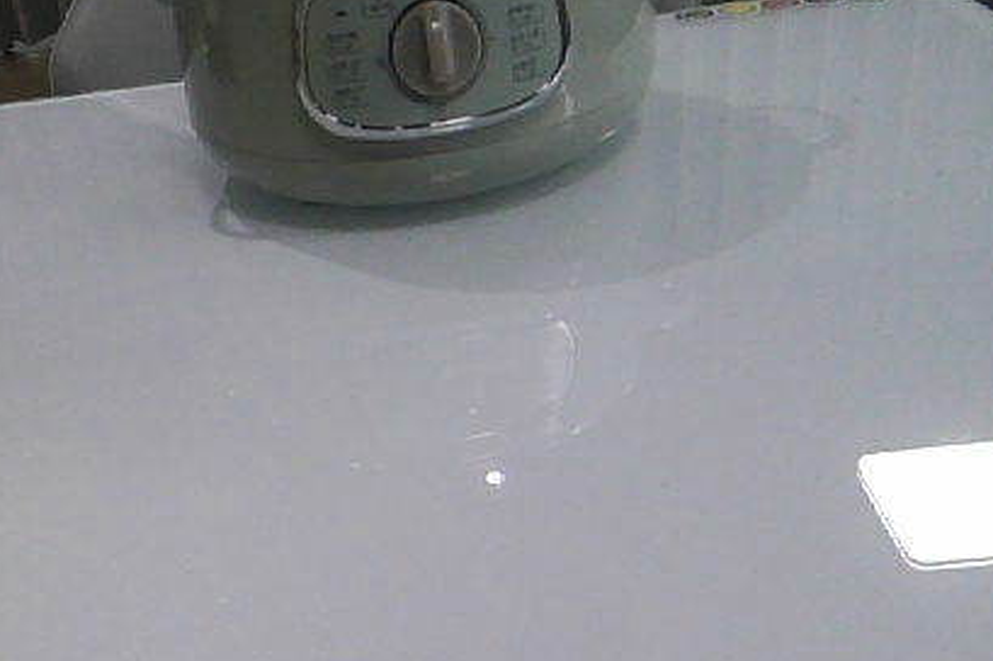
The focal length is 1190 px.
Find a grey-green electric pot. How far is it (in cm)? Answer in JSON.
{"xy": [365, 66], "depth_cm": 52.7}
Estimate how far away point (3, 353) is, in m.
0.53
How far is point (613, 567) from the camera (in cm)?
35.7
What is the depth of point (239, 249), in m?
0.59
